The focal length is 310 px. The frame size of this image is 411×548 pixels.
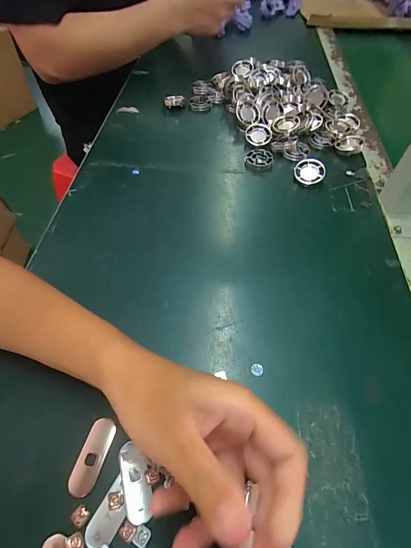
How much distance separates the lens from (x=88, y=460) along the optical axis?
0.734ft

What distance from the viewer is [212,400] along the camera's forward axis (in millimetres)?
165

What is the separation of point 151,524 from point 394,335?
250 mm

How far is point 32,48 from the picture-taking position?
498 millimetres

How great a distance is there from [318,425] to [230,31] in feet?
3.070

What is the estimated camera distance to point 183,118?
1.657 feet

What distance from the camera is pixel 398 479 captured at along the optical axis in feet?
0.718

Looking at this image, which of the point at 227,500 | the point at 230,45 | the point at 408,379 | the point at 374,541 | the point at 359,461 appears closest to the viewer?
the point at 227,500

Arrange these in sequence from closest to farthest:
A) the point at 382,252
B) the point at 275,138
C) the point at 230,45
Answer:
1. the point at 382,252
2. the point at 275,138
3. the point at 230,45

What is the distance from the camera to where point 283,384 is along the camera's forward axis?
0.843 feet

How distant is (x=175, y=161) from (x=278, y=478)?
385 millimetres

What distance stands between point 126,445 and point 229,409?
0.368ft

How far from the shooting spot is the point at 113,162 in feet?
1.412

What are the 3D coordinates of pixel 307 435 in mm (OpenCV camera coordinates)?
(78, 125, 236)

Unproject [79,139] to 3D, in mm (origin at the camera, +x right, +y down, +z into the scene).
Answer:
(-301, -320, 728)

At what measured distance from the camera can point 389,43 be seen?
2.957 feet

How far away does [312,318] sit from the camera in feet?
0.944

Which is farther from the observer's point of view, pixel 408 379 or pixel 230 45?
pixel 230 45

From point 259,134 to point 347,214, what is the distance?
187 millimetres

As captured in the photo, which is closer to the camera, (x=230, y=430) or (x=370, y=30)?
(x=230, y=430)

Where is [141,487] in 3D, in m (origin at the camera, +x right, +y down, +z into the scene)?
(-0.045, 0.150, 0.216)

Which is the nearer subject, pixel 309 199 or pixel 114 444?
pixel 114 444

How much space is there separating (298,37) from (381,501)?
1.093m
